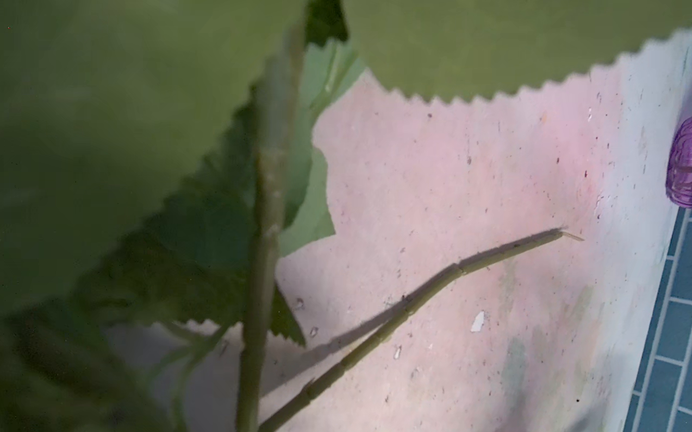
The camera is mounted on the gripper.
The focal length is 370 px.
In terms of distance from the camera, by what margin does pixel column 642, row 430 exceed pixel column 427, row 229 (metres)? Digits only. 0.408
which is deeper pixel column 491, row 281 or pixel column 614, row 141 pixel column 614, row 141
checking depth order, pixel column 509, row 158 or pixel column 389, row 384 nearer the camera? pixel column 389, row 384
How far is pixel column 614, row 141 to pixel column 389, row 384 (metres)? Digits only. 0.273
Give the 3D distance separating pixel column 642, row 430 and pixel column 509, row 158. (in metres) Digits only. 0.655
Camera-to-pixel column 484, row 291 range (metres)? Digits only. 0.176
